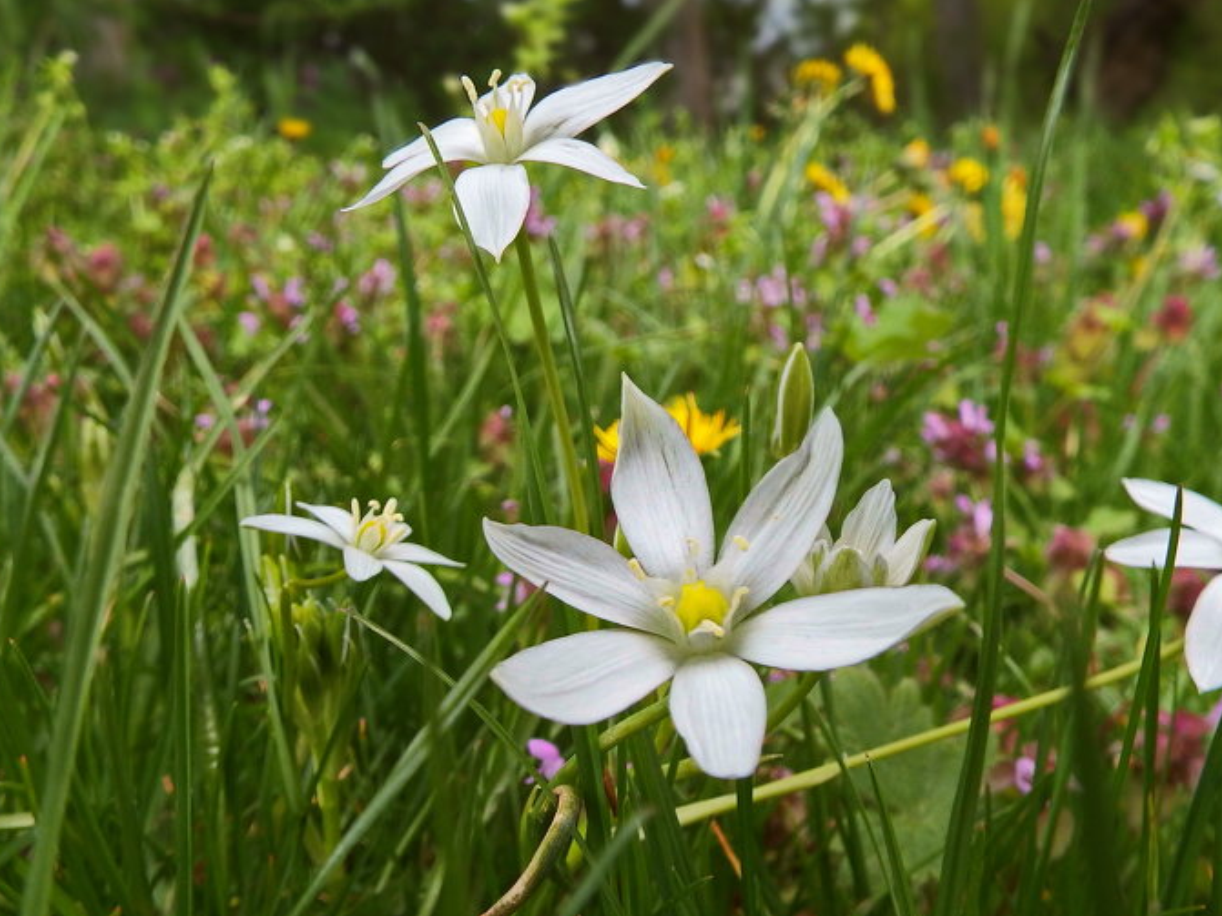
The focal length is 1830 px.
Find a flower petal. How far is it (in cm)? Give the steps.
Pixel: (838, 627)
Edges: (725, 647), (960, 601)
Span in the image = √((960 − 725)² + (647 − 601)²) = 239 px
Real span ≈ 2.0 cm
Depth = focal length × real span ÷ span in the image = 1830 × 2.0 ÷ 239 = 15.3 cm
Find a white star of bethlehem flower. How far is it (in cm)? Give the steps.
Pixel: (696, 592)
Edges: (490, 671), (946, 589)
Span in the image = √((946 − 490)² + (671 − 589)²) = 463 px
Real span ≈ 4.1 cm
Depth = focal length × real span ÷ span in the image = 1830 × 4.1 ÷ 463 = 16.2 cm
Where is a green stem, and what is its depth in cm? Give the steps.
Pixel: (904, 747)
Edges: (678, 820), (1182, 645)
Span in the image = √((1182 − 678)² + (820 − 645)²) = 534 px
Real span ≈ 5.3 cm
Depth = focal length × real span ÷ span in the image = 1830 × 5.3 ÷ 534 = 18.2 cm
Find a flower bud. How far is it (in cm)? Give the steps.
Pixel: (793, 403)
Edges: (785, 456), (800, 345)
Span in the image = √((800 − 785)² + (456 − 345)²) = 112 px
Real span ≈ 1.2 cm
Depth = focal length × real span ÷ span in the image = 1830 × 1.2 ÷ 112 = 19.6 cm
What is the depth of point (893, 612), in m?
0.151
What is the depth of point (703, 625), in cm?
16.0
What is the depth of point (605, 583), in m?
0.163
